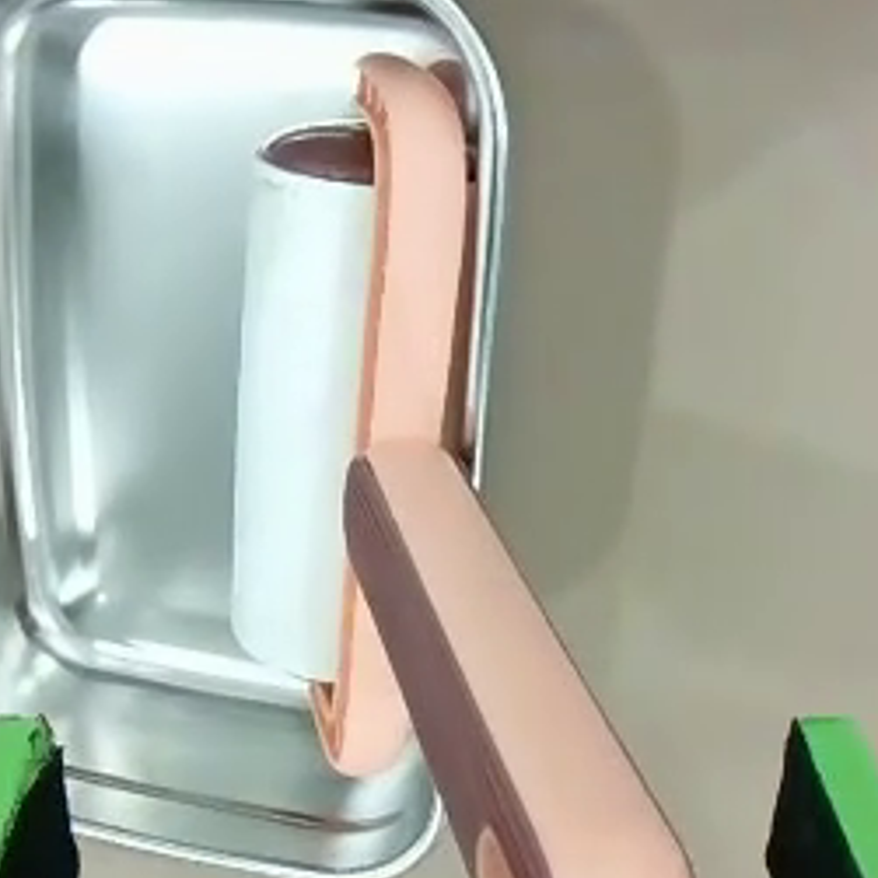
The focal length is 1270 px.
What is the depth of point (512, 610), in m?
0.163
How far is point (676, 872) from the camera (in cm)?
12.0
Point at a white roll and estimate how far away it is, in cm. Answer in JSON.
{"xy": [313, 222], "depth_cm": 21.2}
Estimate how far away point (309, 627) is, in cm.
24.1
